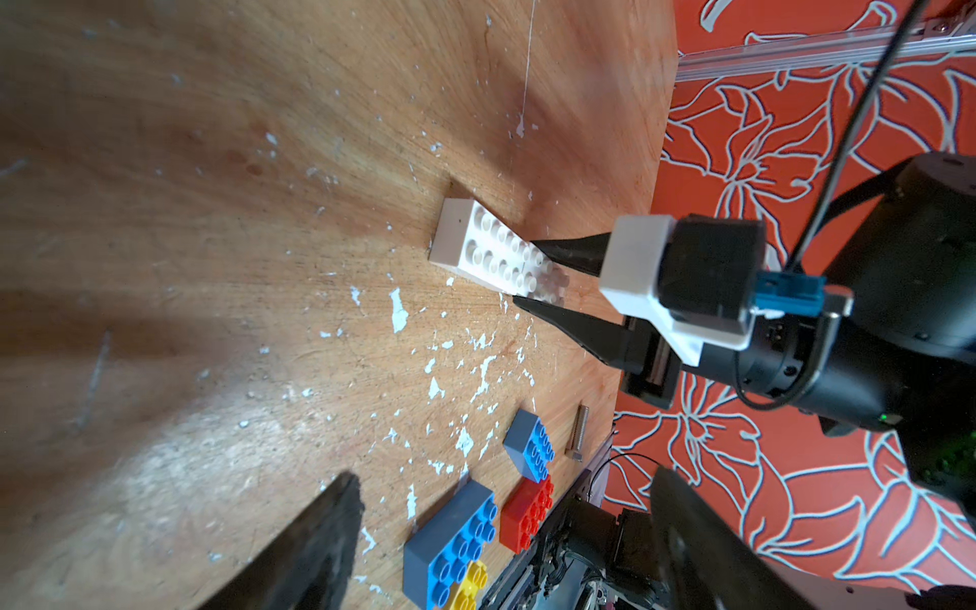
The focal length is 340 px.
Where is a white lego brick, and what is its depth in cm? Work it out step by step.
Pixel: (479, 248)
Endpoints: (486, 287), (512, 231)
Span in the image = √((512 - 486)² + (287 - 231)²) = 62 px
True span ≈ 3.3 cm
Distance from the camera = focal length × true span / span in the image = 340 × 3.3 / 62 = 18.1 cm
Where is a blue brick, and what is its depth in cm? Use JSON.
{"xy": [526, 439], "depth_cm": 27.1}
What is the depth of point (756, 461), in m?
0.619
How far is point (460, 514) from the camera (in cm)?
21.1
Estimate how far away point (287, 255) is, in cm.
11.2
